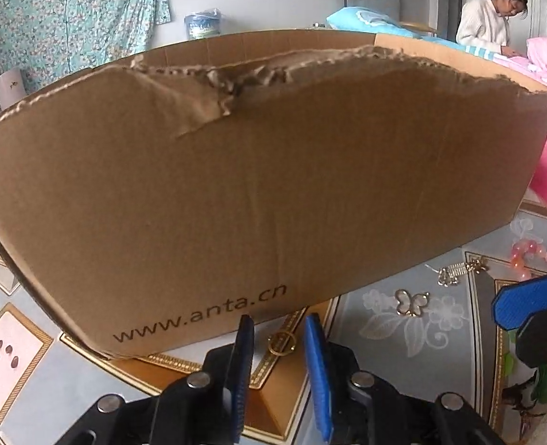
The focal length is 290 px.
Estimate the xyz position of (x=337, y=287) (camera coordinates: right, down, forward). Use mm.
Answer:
(30, 30, 135)

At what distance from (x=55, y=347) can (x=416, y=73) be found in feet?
0.67

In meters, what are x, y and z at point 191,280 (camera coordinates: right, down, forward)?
(-0.029, 0.020, 0.098)

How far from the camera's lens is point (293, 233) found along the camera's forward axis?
0.334ft

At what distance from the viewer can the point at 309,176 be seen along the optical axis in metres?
0.09

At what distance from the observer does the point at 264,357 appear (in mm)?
118

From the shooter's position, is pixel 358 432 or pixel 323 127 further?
pixel 323 127

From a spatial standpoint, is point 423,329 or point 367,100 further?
point 423,329

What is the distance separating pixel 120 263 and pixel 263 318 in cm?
7.1

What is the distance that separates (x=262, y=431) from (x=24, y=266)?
0.10 m

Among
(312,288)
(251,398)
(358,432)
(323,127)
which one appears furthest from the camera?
(312,288)

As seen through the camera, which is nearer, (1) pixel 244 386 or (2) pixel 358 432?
(2) pixel 358 432

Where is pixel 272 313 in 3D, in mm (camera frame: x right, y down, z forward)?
(-1, 41, 129)

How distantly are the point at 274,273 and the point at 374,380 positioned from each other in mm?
56

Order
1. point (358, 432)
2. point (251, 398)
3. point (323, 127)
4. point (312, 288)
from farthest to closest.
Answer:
point (312, 288) > point (251, 398) > point (323, 127) > point (358, 432)

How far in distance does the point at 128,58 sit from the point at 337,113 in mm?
234

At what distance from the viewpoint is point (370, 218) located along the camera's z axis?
0.366 ft

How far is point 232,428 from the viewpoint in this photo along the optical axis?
6.5cm

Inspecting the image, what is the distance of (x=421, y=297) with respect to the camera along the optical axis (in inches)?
5.37

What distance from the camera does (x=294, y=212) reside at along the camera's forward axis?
0.314 feet

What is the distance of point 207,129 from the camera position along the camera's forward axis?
68mm

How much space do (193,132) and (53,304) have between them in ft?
0.26

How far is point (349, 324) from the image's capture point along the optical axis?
0.419 ft
